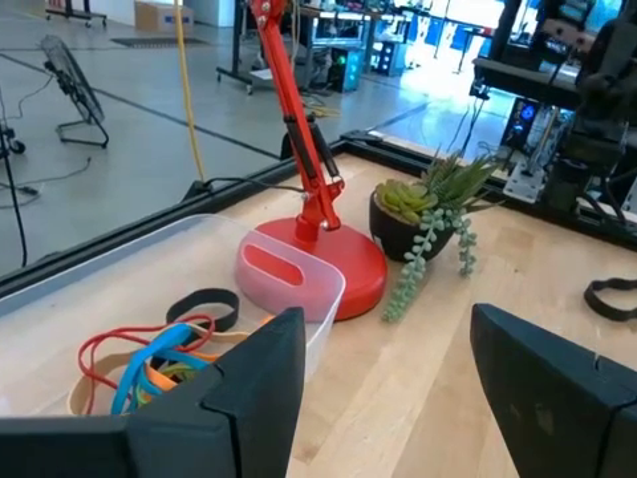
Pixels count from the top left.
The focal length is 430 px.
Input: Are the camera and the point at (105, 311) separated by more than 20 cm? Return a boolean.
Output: True
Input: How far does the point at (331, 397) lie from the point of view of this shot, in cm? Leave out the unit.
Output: 31.2
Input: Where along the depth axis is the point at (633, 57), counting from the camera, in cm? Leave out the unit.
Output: 31.6
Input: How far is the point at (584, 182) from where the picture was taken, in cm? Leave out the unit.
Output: 60.8
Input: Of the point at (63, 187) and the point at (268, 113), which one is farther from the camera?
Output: point at (268, 113)
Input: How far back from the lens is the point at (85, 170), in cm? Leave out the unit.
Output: 244.5
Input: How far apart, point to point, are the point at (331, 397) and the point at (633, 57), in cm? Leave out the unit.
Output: 34.8
